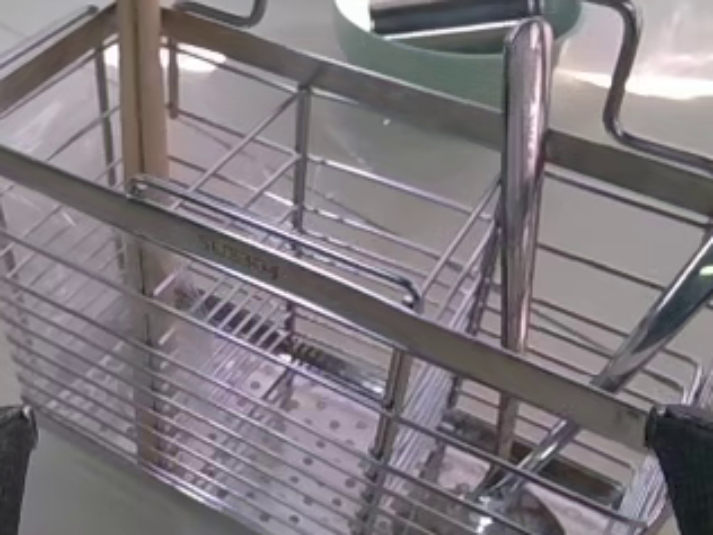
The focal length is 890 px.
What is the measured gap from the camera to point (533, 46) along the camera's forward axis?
0.228 metres

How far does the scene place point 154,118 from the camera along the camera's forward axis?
281mm

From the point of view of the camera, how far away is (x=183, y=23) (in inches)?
10.69

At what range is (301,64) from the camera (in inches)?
10.19

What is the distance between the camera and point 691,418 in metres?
0.100

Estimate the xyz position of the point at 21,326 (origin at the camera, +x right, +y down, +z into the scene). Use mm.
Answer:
(-113, 19, 290)

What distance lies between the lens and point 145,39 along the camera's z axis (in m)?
0.270

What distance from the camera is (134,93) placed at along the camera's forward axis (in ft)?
0.906

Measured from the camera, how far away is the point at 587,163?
0.806 feet

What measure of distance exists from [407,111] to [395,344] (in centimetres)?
7.8

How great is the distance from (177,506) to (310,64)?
15.7cm

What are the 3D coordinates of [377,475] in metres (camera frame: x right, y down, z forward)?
(0.006, 0.060, 0.256)

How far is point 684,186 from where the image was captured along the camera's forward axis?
240 millimetres

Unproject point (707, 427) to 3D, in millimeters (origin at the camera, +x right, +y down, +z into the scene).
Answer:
(36, 17, 97)
